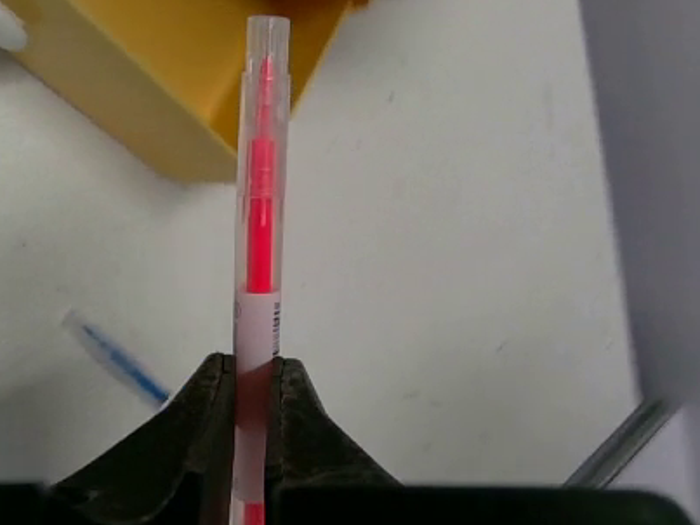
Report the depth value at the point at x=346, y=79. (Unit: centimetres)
The point at x=346, y=79 appears at a camera distance of 34.0 cm.

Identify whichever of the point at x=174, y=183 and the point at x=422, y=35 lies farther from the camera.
Between the point at x=174, y=183 and the point at x=422, y=35, the more distant from the lens is the point at x=422, y=35.

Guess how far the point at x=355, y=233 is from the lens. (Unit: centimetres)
Seen from the camera, the point at x=355, y=233 lies at a depth of 34.8 cm.

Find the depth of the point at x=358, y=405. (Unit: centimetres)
The distance between the lens and the point at x=358, y=405 is 35.5 cm.

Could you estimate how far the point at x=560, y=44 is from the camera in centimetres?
Looking through the camera, the point at x=560, y=44 is about 45.9 cm away.

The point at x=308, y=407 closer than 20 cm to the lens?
yep

